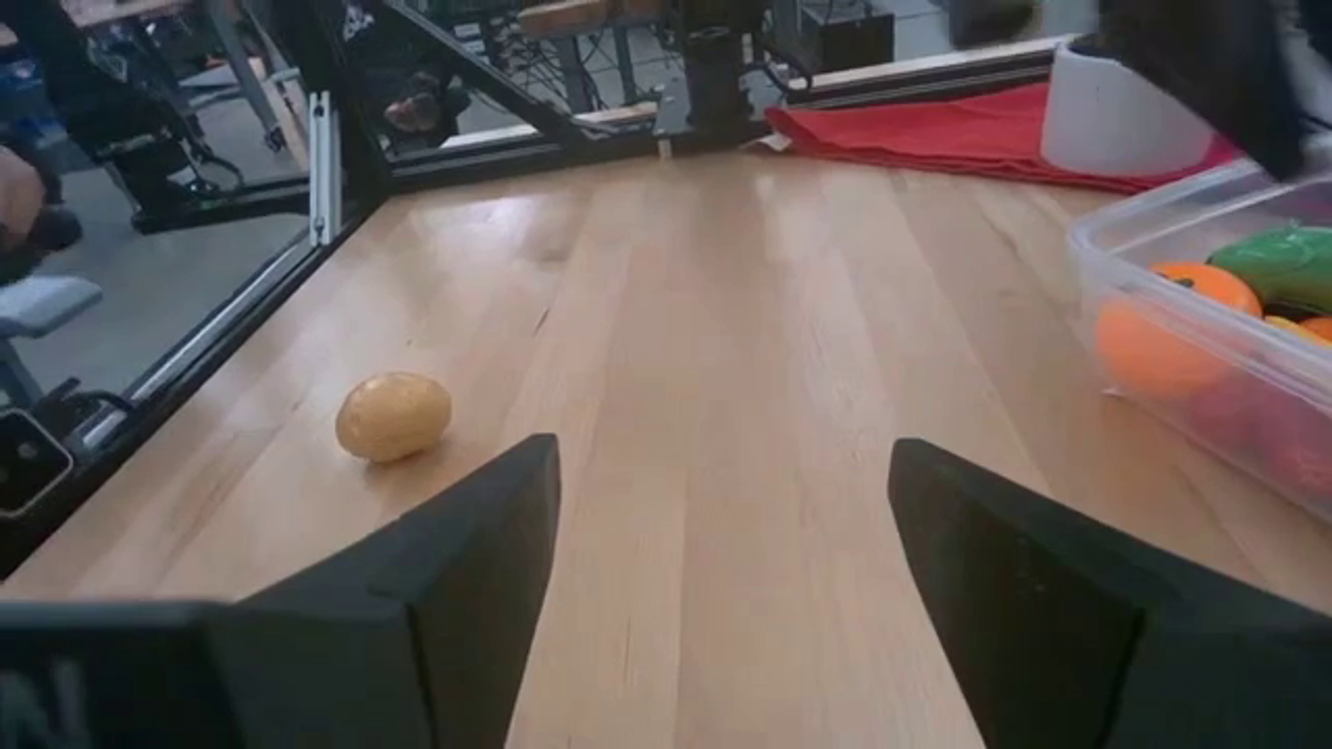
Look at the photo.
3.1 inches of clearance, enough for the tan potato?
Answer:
Yes
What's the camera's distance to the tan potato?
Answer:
13.0 inches
